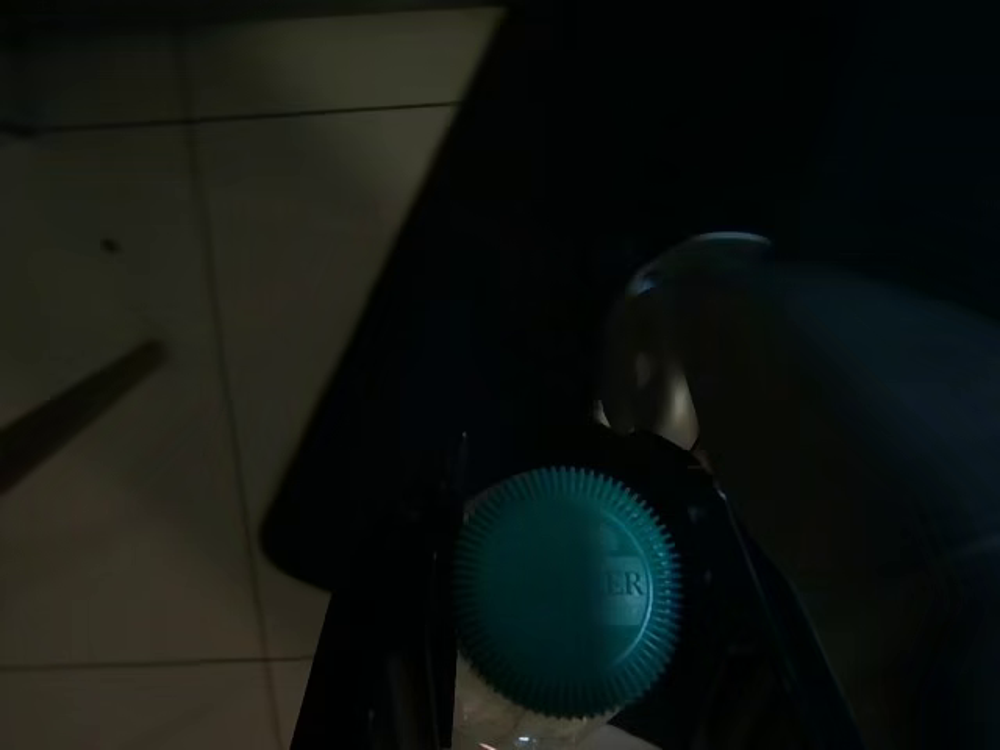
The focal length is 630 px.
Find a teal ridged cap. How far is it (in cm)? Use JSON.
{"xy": [567, 569], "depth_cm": 7.6}
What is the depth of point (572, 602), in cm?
7.5
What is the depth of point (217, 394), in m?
0.621
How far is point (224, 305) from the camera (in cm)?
59.5
